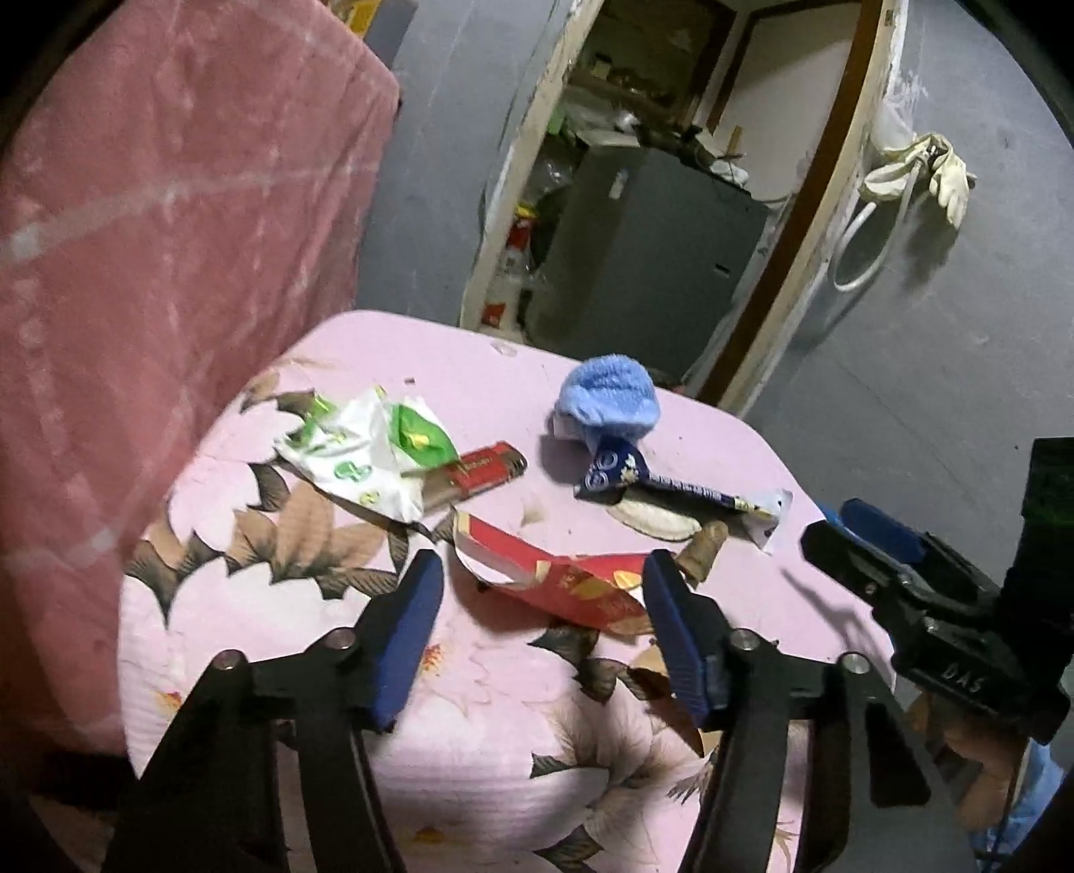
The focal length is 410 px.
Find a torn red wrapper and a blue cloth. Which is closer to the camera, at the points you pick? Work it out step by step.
Torn red wrapper: at (583, 589), depth ≈ 13.0 cm
Blue cloth: at (613, 407), depth ≈ 21.8 cm
Depths: 13.0 < 21.8
Answer: torn red wrapper
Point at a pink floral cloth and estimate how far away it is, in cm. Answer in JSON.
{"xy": [535, 750], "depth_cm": 10.7}
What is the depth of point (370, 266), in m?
0.642
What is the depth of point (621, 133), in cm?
139.6
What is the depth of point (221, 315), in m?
0.189
